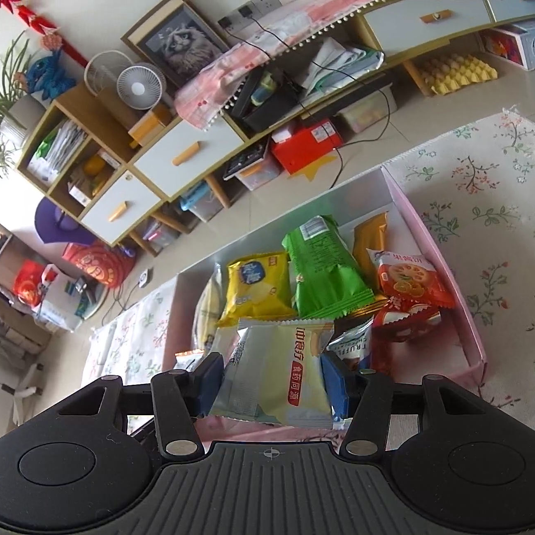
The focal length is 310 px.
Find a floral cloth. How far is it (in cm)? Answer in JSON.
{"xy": [527, 231], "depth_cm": 18.0}
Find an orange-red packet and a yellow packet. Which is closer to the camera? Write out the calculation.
Orange-red packet: at (410, 280), depth ≈ 18.1 cm
Yellow packet: at (254, 284), depth ≈ 24.9 cm
Depths: 18.1 < 24.9
Closer: orange-red packet
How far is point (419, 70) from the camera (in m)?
0.844
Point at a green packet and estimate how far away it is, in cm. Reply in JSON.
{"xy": [324, 272], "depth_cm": 20.8}
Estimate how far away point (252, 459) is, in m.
0.054
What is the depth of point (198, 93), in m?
0.811
